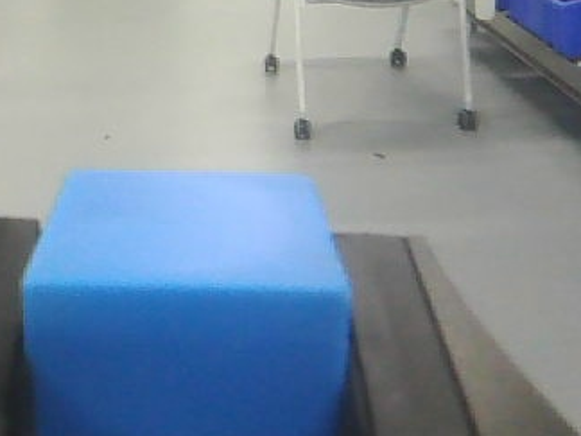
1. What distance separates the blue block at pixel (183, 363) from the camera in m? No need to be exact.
0.1
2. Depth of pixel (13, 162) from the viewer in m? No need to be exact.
2.3
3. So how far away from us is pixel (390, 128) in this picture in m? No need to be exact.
2.5
